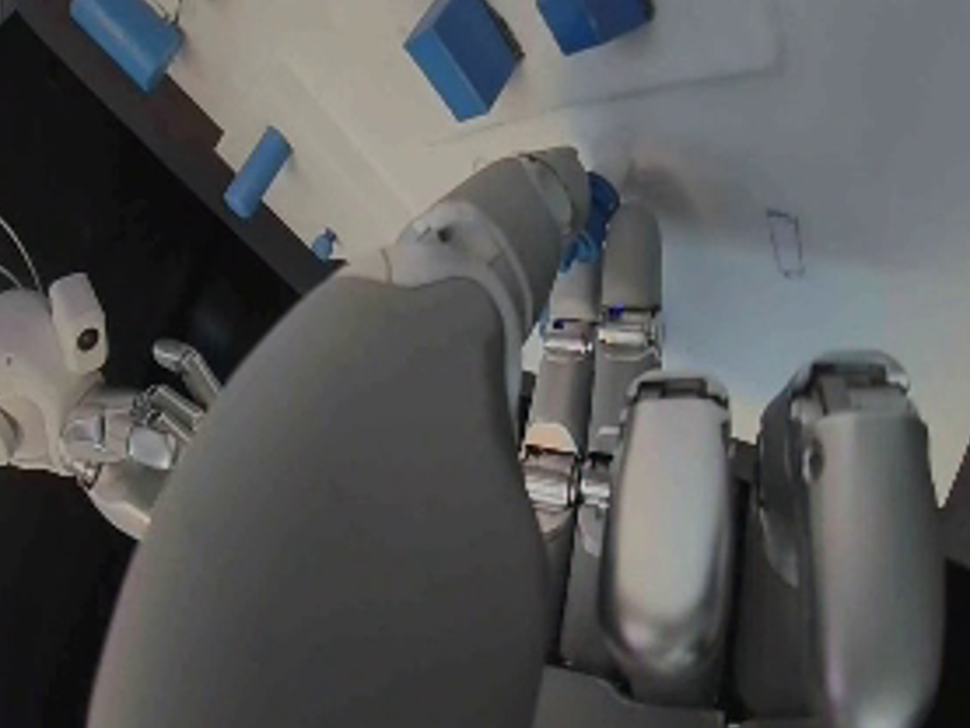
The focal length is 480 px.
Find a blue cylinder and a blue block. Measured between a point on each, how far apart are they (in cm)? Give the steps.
Blue cylinder: at (243, 197), depth ≈ 20.5 cm
Blue block: at (463, 50), depth ≈ 9.7 cm
Gap across the image ≈ 10.7 cm
Depth gap = 20.5 - 9.7 = 10.8 cm
Distance = √(gap across the image² + depth gap²) = √(10.7² + 10.8²) = 15.2 cm
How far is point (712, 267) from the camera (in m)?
0.131
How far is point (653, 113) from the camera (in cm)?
10.2
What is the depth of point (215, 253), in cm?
75.3
